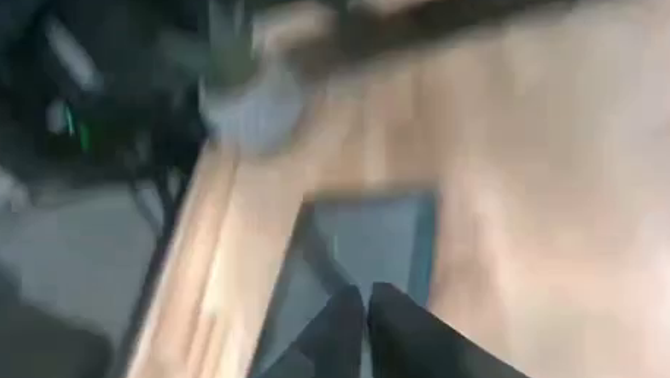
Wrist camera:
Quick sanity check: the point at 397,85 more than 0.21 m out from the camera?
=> yes
